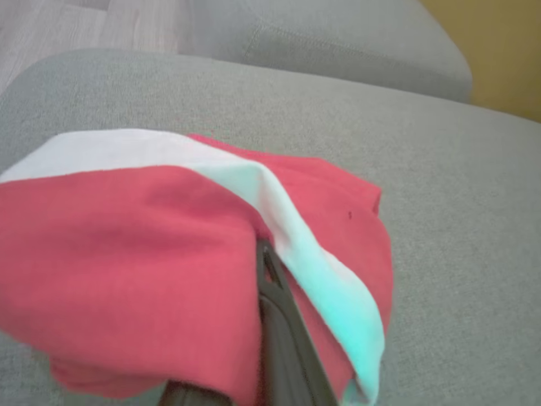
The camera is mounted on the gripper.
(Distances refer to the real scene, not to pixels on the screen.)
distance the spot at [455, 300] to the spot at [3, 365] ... 332 mm
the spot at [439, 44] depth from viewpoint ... 686 mm
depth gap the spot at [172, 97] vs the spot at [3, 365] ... 146 mm
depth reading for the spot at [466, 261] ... 295 mm
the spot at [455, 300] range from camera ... 263 mm
